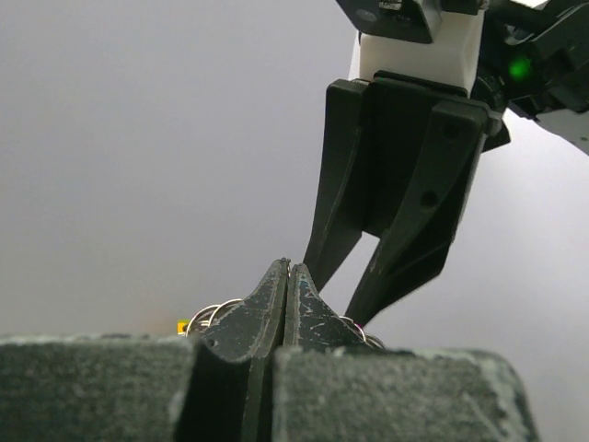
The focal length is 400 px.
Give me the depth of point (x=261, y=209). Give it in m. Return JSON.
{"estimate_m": 0.910}
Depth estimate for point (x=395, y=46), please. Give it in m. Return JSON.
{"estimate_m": 0.192}
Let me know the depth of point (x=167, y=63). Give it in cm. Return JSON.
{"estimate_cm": 70.8}
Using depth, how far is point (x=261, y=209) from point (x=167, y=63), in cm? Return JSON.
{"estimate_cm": 35.7}
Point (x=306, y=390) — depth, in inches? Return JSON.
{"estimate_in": 1.2}
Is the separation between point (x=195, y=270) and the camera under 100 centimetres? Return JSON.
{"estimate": true}
